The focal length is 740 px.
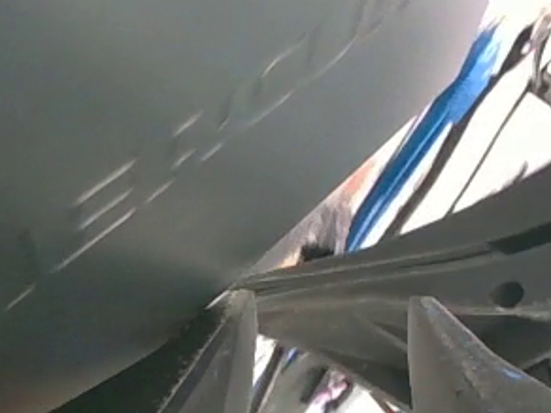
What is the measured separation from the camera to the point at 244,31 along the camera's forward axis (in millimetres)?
87

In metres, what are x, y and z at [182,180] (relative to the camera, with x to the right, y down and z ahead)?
(-0.012, -0.003, 0.100)

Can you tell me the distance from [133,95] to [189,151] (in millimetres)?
20

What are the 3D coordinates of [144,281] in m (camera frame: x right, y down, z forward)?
(-0.019, 0.011, 0.111)

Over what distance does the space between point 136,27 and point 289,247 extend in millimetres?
183

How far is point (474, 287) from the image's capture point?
203mm

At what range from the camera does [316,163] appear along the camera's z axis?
141 millimetres

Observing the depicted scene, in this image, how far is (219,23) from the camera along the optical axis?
8.2cm

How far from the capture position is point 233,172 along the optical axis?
11.2 cm

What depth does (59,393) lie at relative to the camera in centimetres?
11.2

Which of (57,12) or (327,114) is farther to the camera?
(327,114)

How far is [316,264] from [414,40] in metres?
0.09

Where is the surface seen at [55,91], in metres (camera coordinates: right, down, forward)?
(-0.019, -0.010, 0.067)

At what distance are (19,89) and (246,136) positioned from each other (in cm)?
4.7

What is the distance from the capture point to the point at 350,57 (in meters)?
0.12

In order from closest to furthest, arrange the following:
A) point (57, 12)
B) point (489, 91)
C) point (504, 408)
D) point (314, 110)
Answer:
point (57, 12) < point (504, 408) < point (314, 110) < point (489, 91)

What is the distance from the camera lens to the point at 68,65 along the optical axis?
6.6 centimetres

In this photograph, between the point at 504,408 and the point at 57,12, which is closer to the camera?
the point at 57,12

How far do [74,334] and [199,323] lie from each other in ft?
0.08

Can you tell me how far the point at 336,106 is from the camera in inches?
5.17

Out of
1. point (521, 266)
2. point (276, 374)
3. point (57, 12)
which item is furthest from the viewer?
point (276, 374)

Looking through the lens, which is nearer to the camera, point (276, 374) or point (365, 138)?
point (365, 138)

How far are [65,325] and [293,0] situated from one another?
51 millimetres
